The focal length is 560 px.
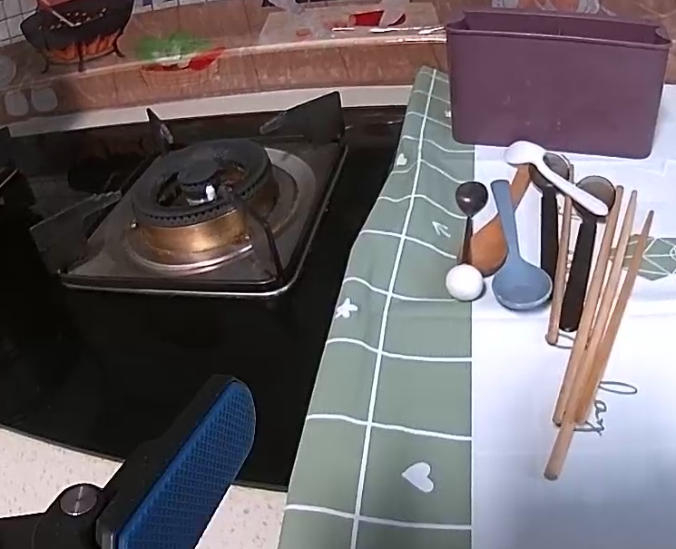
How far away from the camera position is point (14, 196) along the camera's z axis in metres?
0.546

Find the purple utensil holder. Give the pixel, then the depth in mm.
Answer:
[557,86], 407 mm

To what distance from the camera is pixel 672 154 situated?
0.414 meters

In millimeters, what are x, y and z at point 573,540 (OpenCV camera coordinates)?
(91, 115, 201)

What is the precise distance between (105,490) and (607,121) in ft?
1.470

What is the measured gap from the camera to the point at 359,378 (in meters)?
0.281

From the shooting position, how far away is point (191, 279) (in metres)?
0.372

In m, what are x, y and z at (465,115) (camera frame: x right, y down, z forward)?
(0.107, -0.137, 0.459)

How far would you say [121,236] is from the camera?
0.431 m

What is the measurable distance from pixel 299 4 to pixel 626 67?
1.237 feet

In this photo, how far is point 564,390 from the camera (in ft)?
0.833

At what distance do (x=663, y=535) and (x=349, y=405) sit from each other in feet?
0.515

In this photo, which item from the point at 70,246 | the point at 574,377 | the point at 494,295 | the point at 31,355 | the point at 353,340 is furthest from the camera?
the point at 70,246

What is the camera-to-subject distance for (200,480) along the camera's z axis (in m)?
0.093

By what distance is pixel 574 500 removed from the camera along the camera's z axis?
21.5 centimetres

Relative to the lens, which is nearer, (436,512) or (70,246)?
(436,512)

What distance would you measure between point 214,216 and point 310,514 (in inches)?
8.90

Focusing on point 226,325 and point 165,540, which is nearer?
point 165,540
